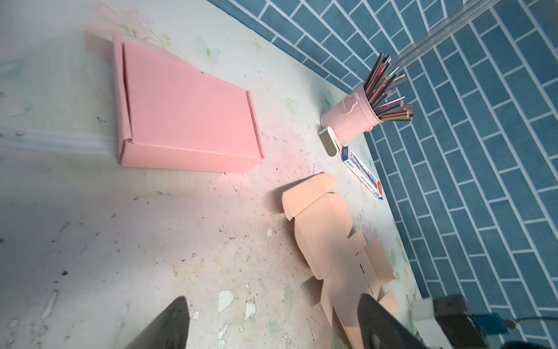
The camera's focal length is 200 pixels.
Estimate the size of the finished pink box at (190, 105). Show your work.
Actual size ≈ 15.6 cm
Edge pixels: (116, 101), (253, 109)
Size in the image = √((253 - 116)² + (109 - 101)²) = 137 px
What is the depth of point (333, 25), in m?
0.501
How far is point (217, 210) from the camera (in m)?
0.244
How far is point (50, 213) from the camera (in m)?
0.152
